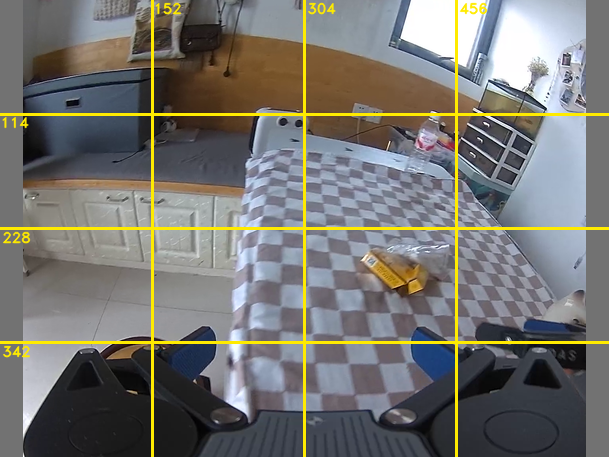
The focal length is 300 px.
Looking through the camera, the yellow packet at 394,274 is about 41.1 cm away.
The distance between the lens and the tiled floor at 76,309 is 100.0 cm.
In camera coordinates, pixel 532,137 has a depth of 108.1 cm.
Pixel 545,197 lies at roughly 103.5 cm from the camera.
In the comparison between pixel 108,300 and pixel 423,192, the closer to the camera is pixel 423,192.
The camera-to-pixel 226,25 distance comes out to 118.1 cm.
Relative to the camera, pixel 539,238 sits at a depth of 104.7 cm.
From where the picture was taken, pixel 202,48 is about 118.3 cm away.
